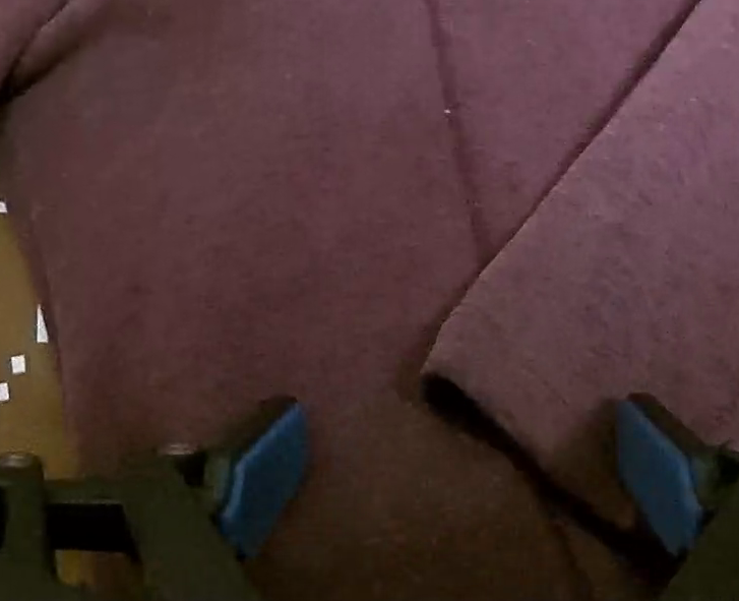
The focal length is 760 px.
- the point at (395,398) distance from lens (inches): 6.4
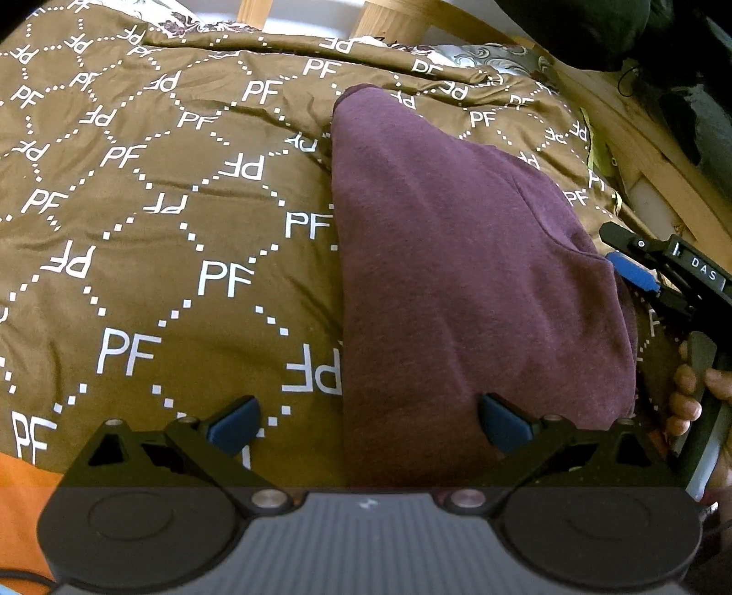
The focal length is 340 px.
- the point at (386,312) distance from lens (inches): 6.1
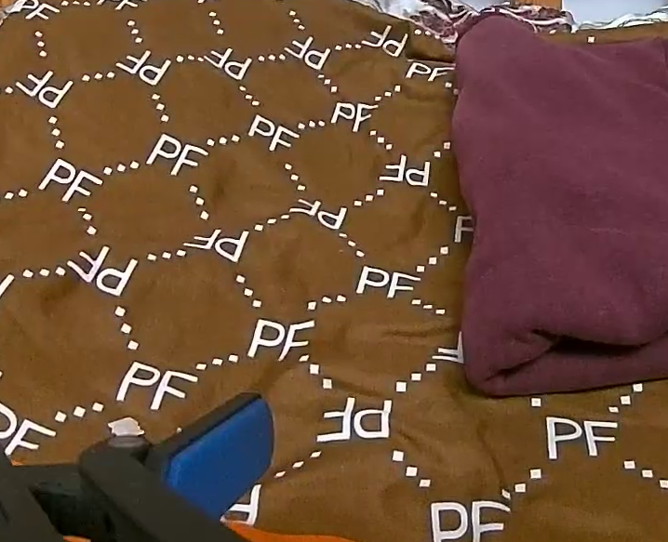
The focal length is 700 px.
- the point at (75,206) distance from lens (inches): 15.0
